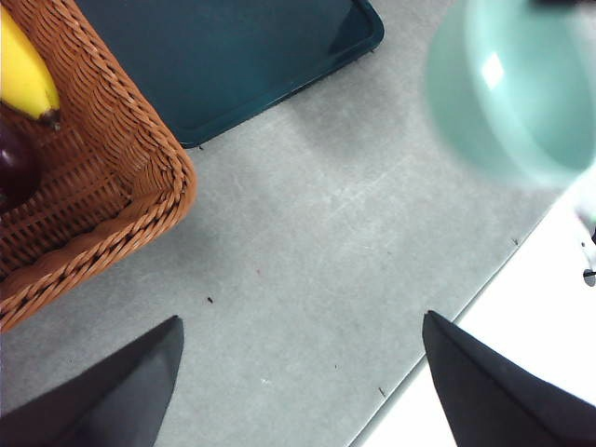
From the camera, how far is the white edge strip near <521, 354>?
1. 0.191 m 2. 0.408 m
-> 2
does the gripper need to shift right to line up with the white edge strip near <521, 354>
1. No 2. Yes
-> 2
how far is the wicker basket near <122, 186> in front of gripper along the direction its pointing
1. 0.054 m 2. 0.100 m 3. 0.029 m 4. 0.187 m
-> 4
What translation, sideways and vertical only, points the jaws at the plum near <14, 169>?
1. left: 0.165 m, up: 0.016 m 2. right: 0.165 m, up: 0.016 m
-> 1
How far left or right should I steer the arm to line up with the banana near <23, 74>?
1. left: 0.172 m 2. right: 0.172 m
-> 1
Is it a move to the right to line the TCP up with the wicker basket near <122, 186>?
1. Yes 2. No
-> 2
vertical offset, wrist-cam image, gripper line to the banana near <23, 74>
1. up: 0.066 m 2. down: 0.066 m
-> 1
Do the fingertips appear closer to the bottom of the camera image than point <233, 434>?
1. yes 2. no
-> 2
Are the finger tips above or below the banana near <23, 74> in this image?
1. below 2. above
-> 1
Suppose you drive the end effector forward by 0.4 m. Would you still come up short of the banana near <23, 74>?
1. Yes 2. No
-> 2
